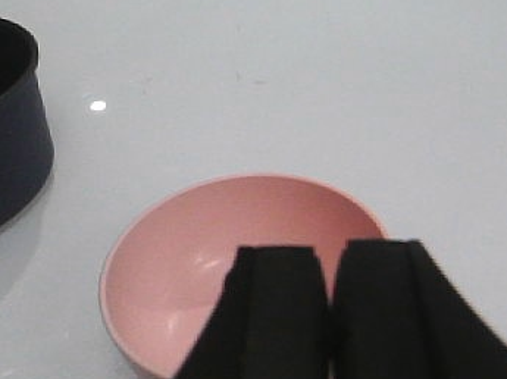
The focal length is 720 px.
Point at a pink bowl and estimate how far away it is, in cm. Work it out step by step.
Location: (165, 271)
Opposite edges: (107, 322), (341, 193)
Span in pixels = √((341 − 107)² + (322 − 193)²) = 267 px
True span ≈ 13.3 cm
Distance from the camera = focal length × true span ÷ span in pixels = 720 × 13.3 ÷ 267 = 35.9 cm
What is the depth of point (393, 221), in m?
0.444
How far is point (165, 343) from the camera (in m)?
0.341
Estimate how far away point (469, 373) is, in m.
0.079
